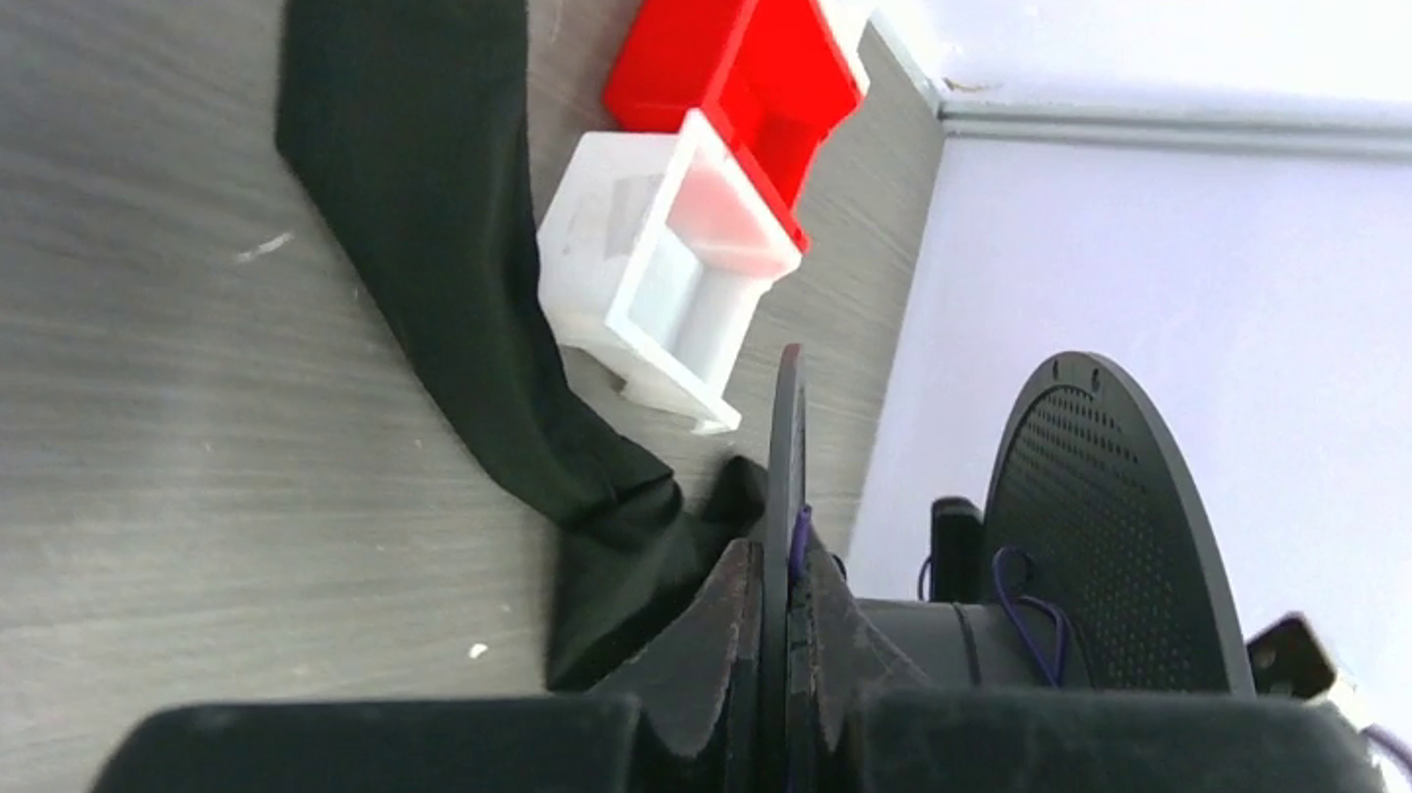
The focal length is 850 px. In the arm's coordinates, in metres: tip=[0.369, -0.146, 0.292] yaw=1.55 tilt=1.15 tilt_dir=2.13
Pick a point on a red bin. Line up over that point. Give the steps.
Red bin: pixel (731, 52)
Spot straight below the gripper: (771, 552)
Offset right in the picture: about 0.283 m (measured parallel to the ground, though from here the point appears left of the landing spot)
Offset up in the picture: about 0.112 m
Picture right, in the arm's axes = (cos(yaw), sin(yaw)) = (cos(1.55), sin(1.55)) = (0.021, 1.000)
Picture up, in the arm's axes = (-sin(yaw), cos(yaw)) = (-1.000, 0.021)
Move = offset right * picture right + offset up * picture up = 0.283 * (0.021, 1.000) + 0.112 * (-1.000, 0.021) = (-0.106, 0.285) m
Target = tip + move = (0.369, -0.146) + (-0.106, 0.285) = (0.263, 0.139) m
Length of the move = sqrt((-0.106)^2 + 0.285^2) = 0.304 m
Lined up before the move (within 0.02 m)? 0.304 >= 0.02, so no
